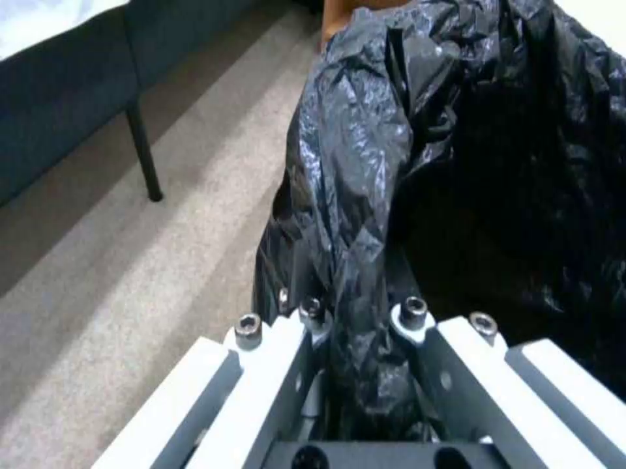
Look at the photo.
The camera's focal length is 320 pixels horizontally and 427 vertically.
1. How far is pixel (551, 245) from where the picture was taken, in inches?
Its depth is about 8.0 inches.
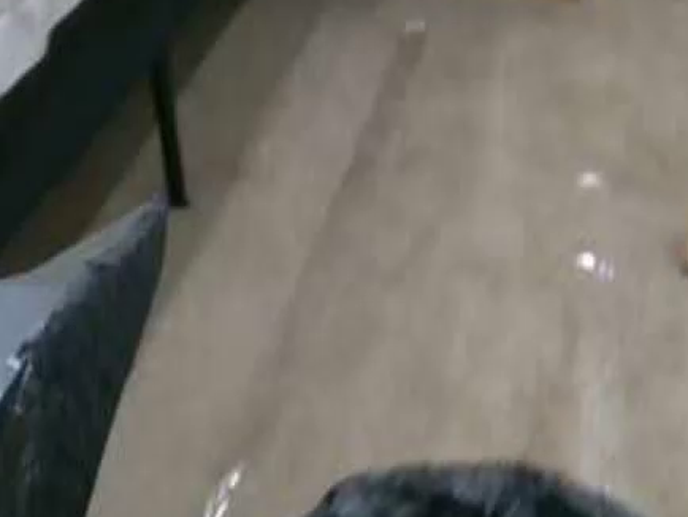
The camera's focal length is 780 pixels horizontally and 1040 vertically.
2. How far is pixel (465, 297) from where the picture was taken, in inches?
Its depth is about 36.0 inches.
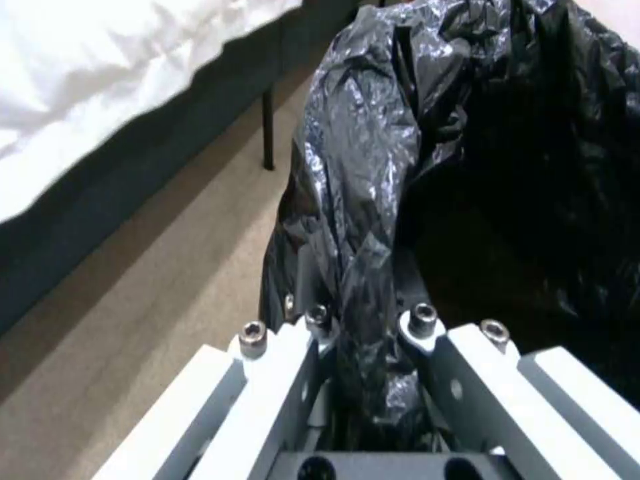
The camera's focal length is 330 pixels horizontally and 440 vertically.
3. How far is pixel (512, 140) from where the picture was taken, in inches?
Its depth is about 7.1 inches.
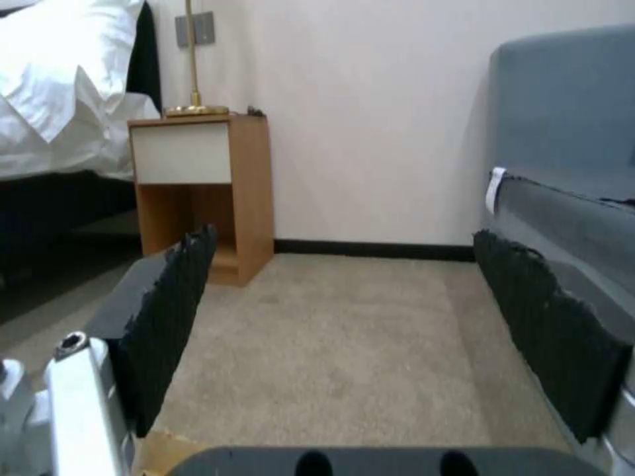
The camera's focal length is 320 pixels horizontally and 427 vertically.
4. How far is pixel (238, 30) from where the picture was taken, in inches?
Its depth is about 51.5 inches.
